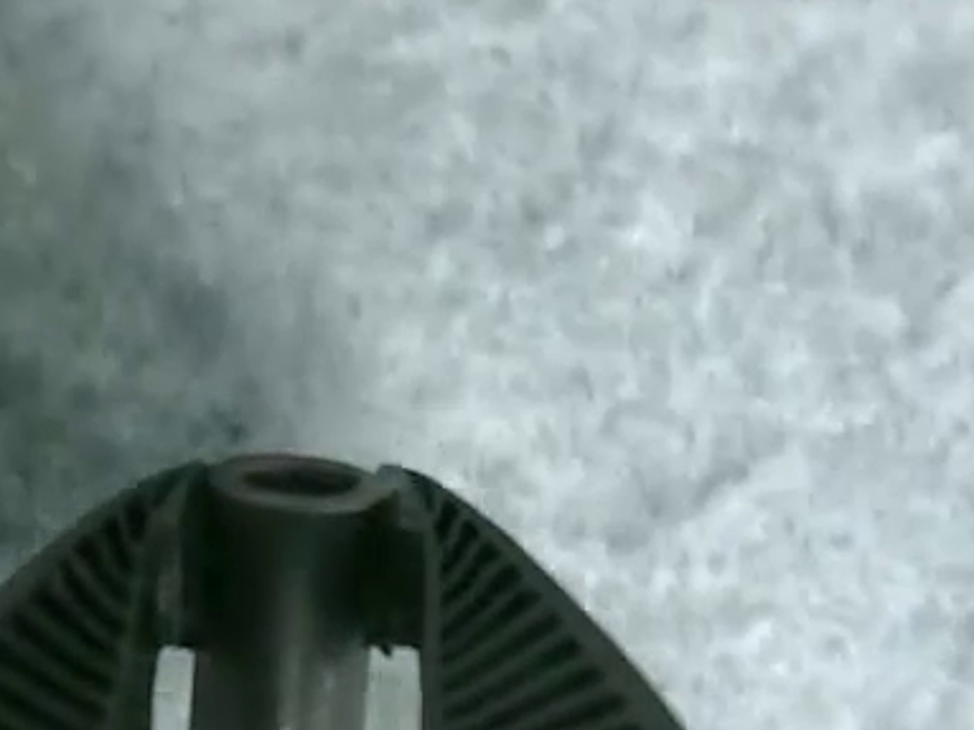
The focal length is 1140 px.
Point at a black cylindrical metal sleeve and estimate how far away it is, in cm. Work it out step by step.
Position in the image: (283, 660)
Edge pixels: (199, 642), (366, 657)
Apparent size = √((366 − 199)² + (657 − 642)²) = 168 px
Actual size ≈ 1.6 cm
Distance from the camera = focal length × actual size / apparent size = 1140 × 1.6 / 168 = 10.9 cm
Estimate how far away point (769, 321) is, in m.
0.154
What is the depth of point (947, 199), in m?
0.156
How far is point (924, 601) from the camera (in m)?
0.150
